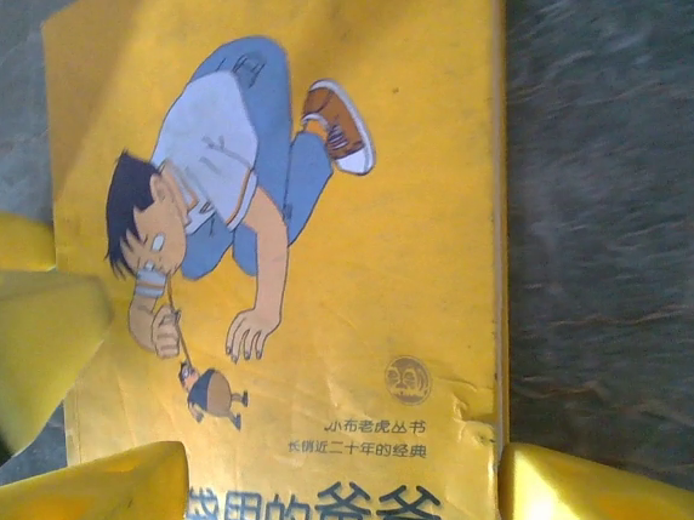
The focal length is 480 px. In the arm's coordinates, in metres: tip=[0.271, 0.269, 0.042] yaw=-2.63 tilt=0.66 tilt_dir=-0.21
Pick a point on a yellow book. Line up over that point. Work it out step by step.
Yellow book: at (279, 169)
Where the gripper would land: (361, 453)
Offset right in the image ~ -0.021 m
Offset up in the image ~ 0.061 m
Image right, in the arm's axes = (cos(yaw), sin(yaw)) = (cos(-2.63), sin(-2.63)) = (-0.872, -0.490)
Image up, in the arm's axes = (-sin(yaw), cos(yaw)) = (0.490, -0.872)
Move = offset right * image right + offset up * image up = -0.021 * (-0.872, -0.490) + 0.061 * (0.490, -0.872) = (0.048, -0.043) m
Target = tip + move = (0.271, 0.269) + (0.048, -0.043) = (0.319, 0.226) m
Distance to move = sqrt(0.048**2 + (-0.043)**2) = 0.064 m
Lined up already (within 0.02 m)? 0.064 >= 0.02, so no
